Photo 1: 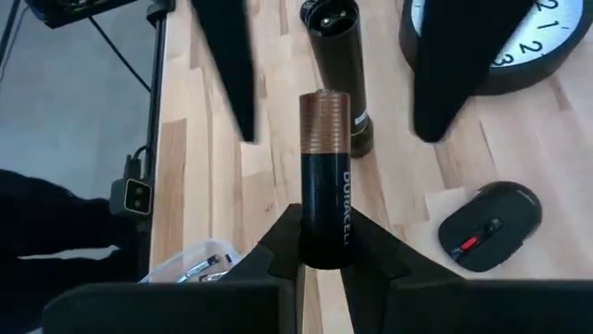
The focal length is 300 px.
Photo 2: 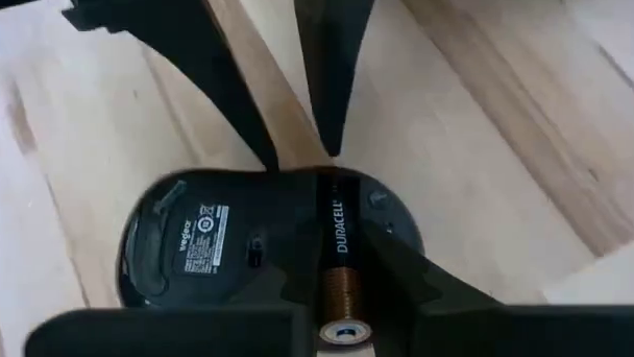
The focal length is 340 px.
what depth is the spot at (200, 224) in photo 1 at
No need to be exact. roughly 16 inches
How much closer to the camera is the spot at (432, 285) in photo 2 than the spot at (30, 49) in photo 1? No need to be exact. 80 inches
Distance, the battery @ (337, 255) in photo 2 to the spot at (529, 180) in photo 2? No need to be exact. roughly 4 inches
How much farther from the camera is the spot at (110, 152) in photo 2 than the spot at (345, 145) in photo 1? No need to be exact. 3 inches
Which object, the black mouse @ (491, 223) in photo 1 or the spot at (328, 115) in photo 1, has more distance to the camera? the black mouse @ (491, 223) in photo 1
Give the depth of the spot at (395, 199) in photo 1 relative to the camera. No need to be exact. roughly 14 inches
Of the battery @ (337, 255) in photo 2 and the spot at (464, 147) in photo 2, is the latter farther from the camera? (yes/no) yes
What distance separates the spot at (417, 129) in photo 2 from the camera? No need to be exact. roughly 6 inches
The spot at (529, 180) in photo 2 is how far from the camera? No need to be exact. roughly 5 inches
